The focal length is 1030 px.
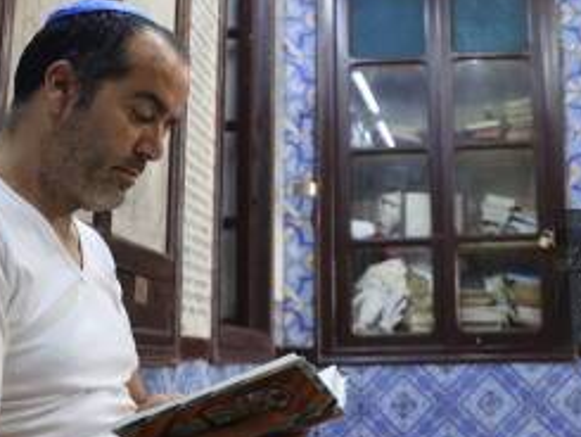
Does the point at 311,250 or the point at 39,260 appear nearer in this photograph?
the point at 39,260

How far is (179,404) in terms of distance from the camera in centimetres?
126

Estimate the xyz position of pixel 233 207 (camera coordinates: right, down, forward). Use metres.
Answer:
(-0.25, -0.05, 4.82)

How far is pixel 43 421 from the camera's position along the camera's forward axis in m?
1.39

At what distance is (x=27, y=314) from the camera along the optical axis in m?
1.40

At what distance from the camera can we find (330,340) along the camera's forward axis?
5.32 meters

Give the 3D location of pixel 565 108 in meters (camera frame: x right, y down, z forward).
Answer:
(1.44, -0.57, 5.27)

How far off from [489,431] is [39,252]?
3999 mm

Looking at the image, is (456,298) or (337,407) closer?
(337,407)

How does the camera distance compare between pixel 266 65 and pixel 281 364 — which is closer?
pixel 281 364

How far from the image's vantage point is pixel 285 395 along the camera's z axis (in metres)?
1.30

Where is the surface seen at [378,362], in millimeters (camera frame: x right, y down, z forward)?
(443, 712, 5231)

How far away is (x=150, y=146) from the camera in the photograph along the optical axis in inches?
63.9

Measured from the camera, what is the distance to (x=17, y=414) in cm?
138

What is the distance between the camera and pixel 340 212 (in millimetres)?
5377

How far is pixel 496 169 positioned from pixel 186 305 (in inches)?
93.7

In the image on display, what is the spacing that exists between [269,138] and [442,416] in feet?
5.27

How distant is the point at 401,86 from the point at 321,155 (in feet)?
1.87

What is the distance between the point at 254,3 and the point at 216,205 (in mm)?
1284

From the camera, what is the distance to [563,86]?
5264 millimetres

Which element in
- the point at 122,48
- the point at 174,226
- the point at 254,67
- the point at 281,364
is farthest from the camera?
the point at 254,67

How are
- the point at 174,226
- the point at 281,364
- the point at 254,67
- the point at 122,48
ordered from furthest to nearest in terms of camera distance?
the point at 254,67 → the point at 174,226 → the point at 122,48 → the point at 281,364

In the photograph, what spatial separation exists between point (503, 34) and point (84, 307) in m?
4.27
